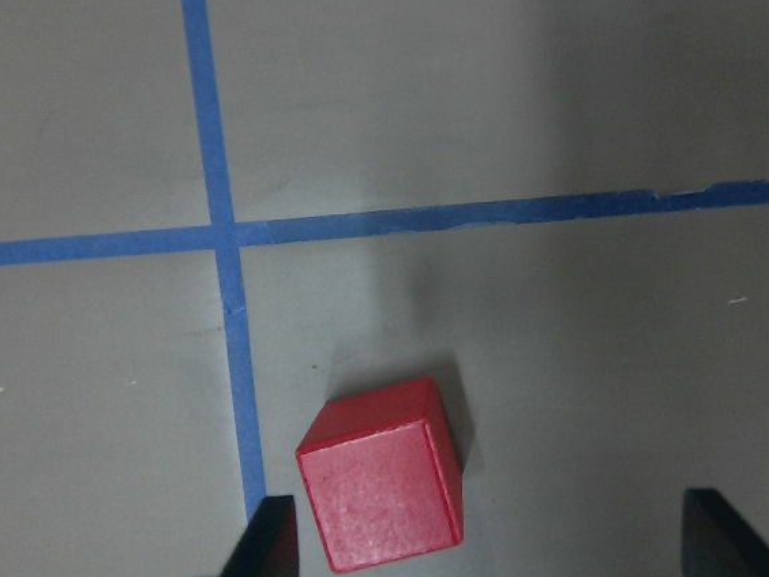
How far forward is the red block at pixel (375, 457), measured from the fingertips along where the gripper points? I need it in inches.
~2.3 in
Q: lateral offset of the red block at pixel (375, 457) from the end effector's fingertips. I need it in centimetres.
left: 3.4 cm
